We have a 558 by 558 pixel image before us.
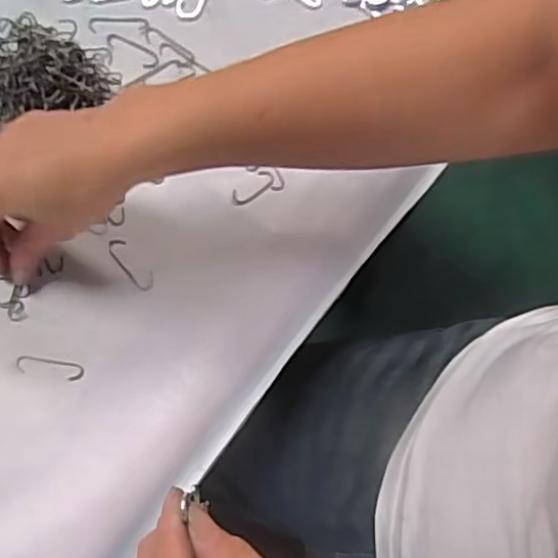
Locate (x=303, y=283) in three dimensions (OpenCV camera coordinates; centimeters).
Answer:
(1.4, 0.6, 43.6)

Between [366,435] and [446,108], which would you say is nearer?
[446,108]

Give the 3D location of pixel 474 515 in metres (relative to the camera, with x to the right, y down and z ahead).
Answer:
(0.106, 0.130, 0.347)

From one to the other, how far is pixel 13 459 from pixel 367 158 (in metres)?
0.266

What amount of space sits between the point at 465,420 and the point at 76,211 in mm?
251

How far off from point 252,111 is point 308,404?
0.769 feet

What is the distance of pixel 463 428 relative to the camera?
37.9 centimetres

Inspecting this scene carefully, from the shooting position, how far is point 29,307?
0.405 metres

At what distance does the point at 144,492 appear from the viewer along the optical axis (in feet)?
1.202

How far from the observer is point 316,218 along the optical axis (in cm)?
45.5

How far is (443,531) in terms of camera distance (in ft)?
1.157

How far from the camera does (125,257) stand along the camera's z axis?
427 mm

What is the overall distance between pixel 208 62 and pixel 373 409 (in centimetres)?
27.2

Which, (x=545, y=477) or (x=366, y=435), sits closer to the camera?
(x=545, y=477)

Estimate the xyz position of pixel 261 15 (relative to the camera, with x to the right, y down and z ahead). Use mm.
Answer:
(-18, -182, 520)

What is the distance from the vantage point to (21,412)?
1.227 feet

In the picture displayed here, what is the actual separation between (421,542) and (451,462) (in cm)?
4.9

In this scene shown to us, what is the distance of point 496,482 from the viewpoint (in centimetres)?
35.0

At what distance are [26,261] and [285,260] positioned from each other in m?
0.166

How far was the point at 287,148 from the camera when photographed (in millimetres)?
366
